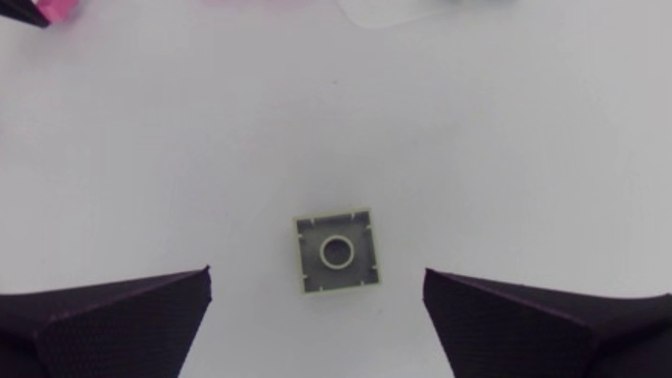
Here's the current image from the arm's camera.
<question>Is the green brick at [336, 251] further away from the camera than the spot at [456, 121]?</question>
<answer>no</answer>
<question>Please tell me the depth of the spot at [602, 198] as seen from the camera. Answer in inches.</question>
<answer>roughly 6 inches</answer>
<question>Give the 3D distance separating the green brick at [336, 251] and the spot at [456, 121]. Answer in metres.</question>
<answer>roughly 0.09 metres</answer>
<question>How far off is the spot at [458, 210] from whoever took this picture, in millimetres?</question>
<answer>roughly 160 millimetres</answer>
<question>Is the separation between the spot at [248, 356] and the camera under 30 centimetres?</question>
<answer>yes</answer>
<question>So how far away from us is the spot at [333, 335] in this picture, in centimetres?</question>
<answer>roughly 15 centimetres</answer>
